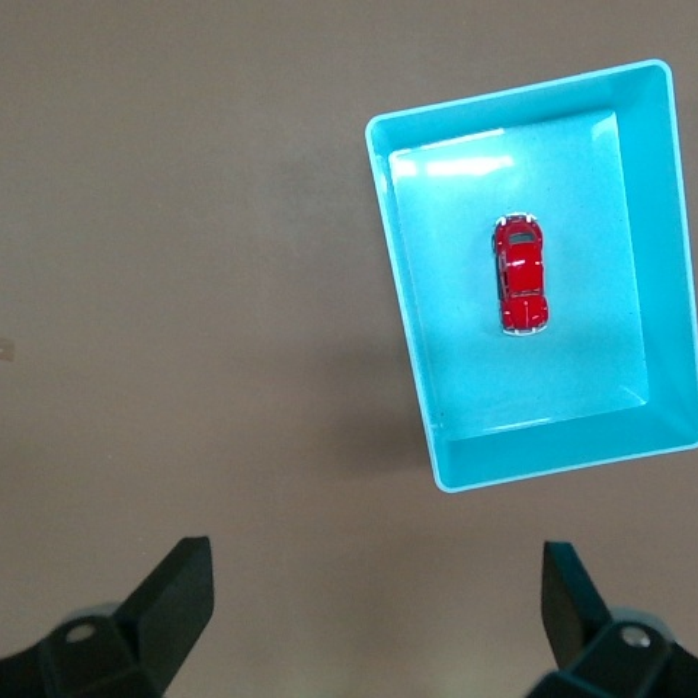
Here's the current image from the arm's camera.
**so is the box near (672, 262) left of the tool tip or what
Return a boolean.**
False

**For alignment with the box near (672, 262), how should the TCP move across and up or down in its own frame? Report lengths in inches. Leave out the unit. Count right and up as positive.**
9.0, 3.9

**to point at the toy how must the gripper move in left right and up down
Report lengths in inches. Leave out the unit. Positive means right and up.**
4.3, 3.5

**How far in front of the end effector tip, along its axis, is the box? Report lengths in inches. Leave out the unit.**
12.7

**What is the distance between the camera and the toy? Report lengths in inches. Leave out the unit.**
20.4

